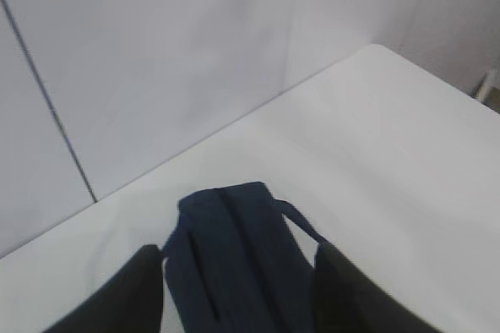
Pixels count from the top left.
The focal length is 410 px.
**the lunch bag at pixel (238, 279) less than 500 millimetres from the end effector fingertips**
yes

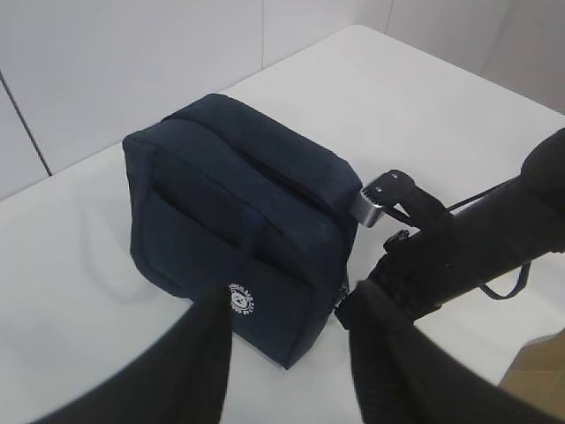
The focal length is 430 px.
**the bag at pixel (239, 193) less than 360 millimetres from the end effector fingertips**
yes

